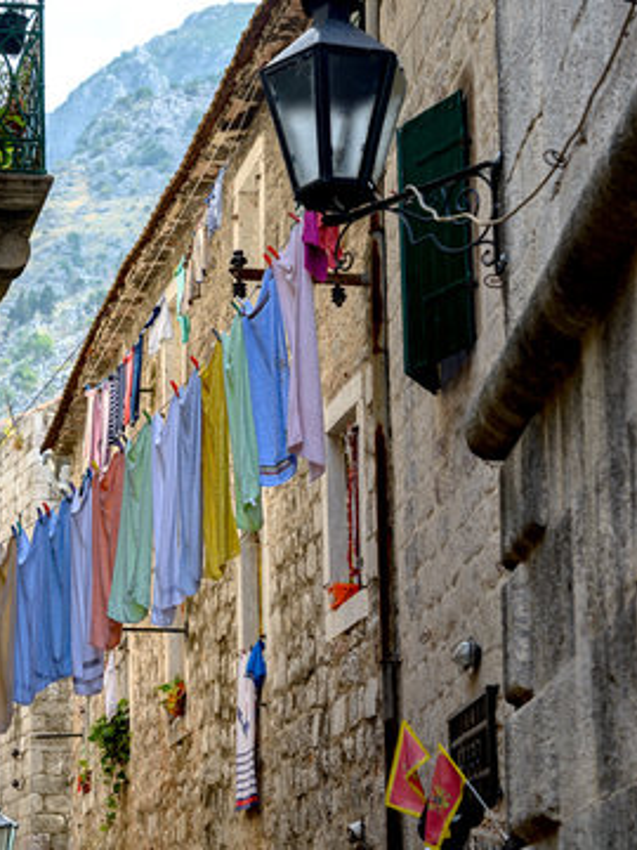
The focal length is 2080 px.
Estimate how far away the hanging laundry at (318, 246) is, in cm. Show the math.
Edges: (318, 212), (315, 282)
Physical span ≈ 37.0 cm
Span in the image = √((318 − 315)² + (282 − 212)²) = 70 px
Depth = focal length × physical span ÷ span in the image = 2080 × 37.0 ÷ 70 = 1099.4 cm
